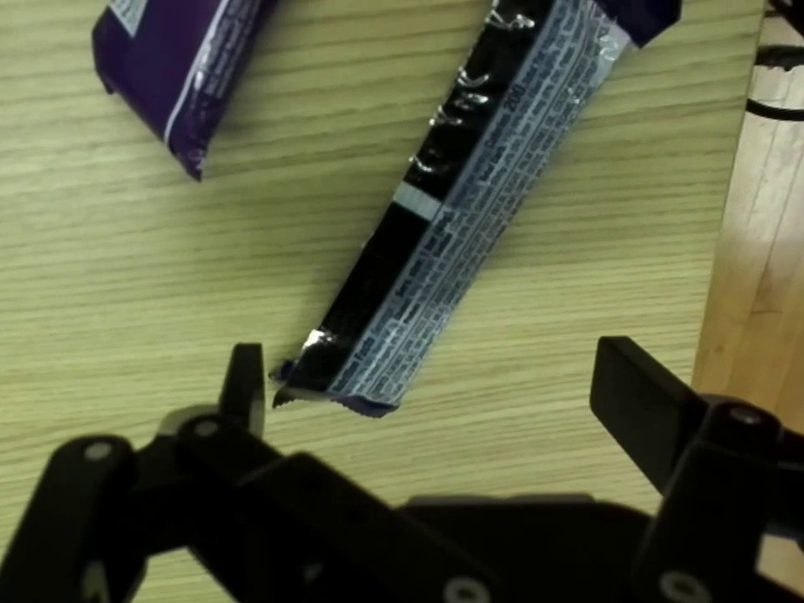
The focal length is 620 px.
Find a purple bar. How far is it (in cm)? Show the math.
Pixel: (182, 76)
Endpoints: (94, 28), (233, 89)
Apparent size = √((233 - 94)² + (89 - 28)²) = 152 px
True size ≈ 4.1 cm
Depth = focal length × true size / apparent size = 620 × 4.1 / 152 = 16.7 cm
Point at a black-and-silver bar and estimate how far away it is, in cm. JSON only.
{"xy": [467, 205], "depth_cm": 19.3}
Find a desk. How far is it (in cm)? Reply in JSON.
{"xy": [23, 337], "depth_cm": 20.7}
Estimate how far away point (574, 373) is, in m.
0.231
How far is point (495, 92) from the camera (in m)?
0.180
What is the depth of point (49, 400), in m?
0.218
